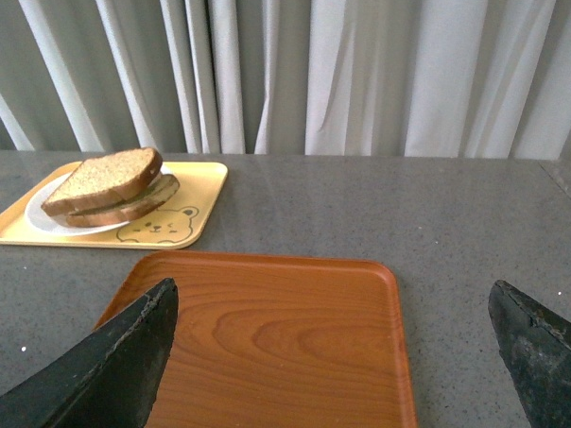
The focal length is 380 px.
Operator: Which way is the wooden tray seen at column 288, row 342, left or right of the gripper jaws?
Robot: left
Operator: Along the approach direction, how far must the gripper still advance to reach the wooden tray seen at column 288, row 342?
Robot: 17.6 cm
Operator: In the tool frame, what's the up-or-down component of the offset to the wooden tray seen at column 288, row 342 from the tool axis?
Robot: down by 23.1 cm
